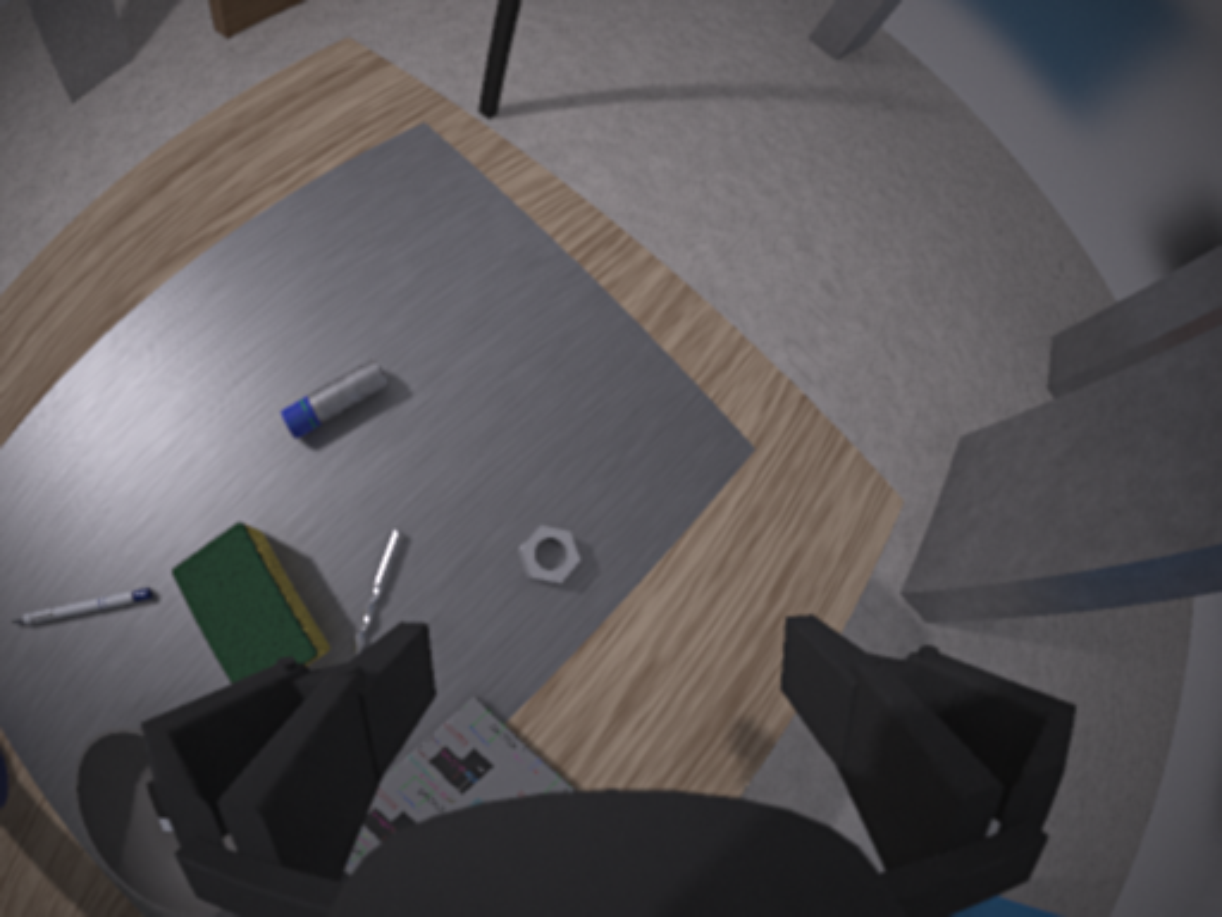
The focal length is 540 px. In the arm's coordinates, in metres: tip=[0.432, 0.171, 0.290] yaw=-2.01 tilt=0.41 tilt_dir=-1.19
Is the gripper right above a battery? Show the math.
Battery: pixel (332, 397)
Spot straight below the gripper: (516, 627)
Gap right in the image ≈ -0.122 m
Gap up in the image ≈ 0.135 m
Image right, in the arm's axes = (cos(yaw), sin(yaw)) = (cos(-2.01), sin(-2.01)) = (-0.425, -0.905)
Image up, in the arm's axes = (-sin(yaw), cos(yaw)) = (0.905, -0.425)
Move = gap right × image right + gap up × image up = -0.122 × (-0.425, -0.905) + 0.135 × (0.905, -0.425) = (0.174, 0.053) m
New position = tip + move = (0.432, 0.171) + (0.174, 0.053) = (0.606, 0.224) m
Length of the move = √(0.174² + 0.053²) = 0.182 m
Lined up (within 0.02 m)? 0.182 ≥ 0.02, so no
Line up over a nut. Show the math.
Nut: pixel (559, 543)
Spot straight below the gripper: (516, 627)
Gap right in the image ≈ 0.026 m
Gap up in the image ≈ 0.053 m
Image right, in the arm's axes = (cos(yaw), sin(yaw)) = (cos(-2.01), sin(-2.01)) = (-0.425, -0.905)
Image up, in the arm's axes = (-sin(yaw), cos(yaw)) = (0.905, -0.425)
Move = gap right × image right + gap up × image up = 0.026 × (-0.425, -0.905) + 0.053 × (0.905, -0.425) = (0.037, -0.046) m
New position = tip + move = (0.432, 0.171) + (0.037, -0.046) = (0.469, 0.125) m
Length of the move = √(0.037² + (-0.046)²) = 0.059 m
Already lined up (within 0.02 m)? 0.059 ≥ 0.02, so no
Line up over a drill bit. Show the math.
Drill bit: pixel (378, 586)
Spot straight below the gripper: (516, 627)
Gap right in the image ≈ -0.086 m
Gap up in the image ≈ 0.023 m
Image right, in the arm's axes = (cos(yaw), sin(yaw)) = (cos(-2.01), sin(-2.01)) = (-0.425, -0.905)
Image up, in the arm's axes = (-sin(yaw), cos(yaw)) = (0.905, -0.425)
Move = gap right × image right + gap up × image up = -0.086 × (-0.425, -0.905) + 0.023 × (0.905, -0.425) = (0.057, 0.068) m
New position = tip + move = (0.432, 0.171) + (0.057, 0.068) = (0.489, 0.239) m
Length of the move = √(0.057² + 0.068²) = 0.089 m
Already lined up (within 0.02 m)? 0.089 ≥ 0.02, so no
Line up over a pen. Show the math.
Pen: pixel (87, 607)
Spot straight below the gripper: (516, 627)
Gap right in the image ≈ -0.300 m
Gap up in the image ≈ -0.012 m, after correcting for the viewing angle (in raw pixels, the point is above the landing spot)
Image right, in the arm's axes = (cos(yaw), sin(yaw)) = (cos(-2.01), sin(-2.01)) = (-0.425, -0.905)
Image up, in the arm's axes = (-sin(yaw), cos(yaw)) = (0.905, -0.425)
Move = gap right × image right + gap up × image up = -0.300 × (-0.425, -0.905) + (-0.012) × (0.905, -0.425) = (0.117, 0.277) m
New position = tip + move = (0.432, 0.171) + (0.117, 0.277) = (0.549, 0.448) m
Length of the move = √(0.117² + 0.277²) = 0.301 m
Already lined up (within 0.02 m)? 0.301 ≥ 0.02, so no
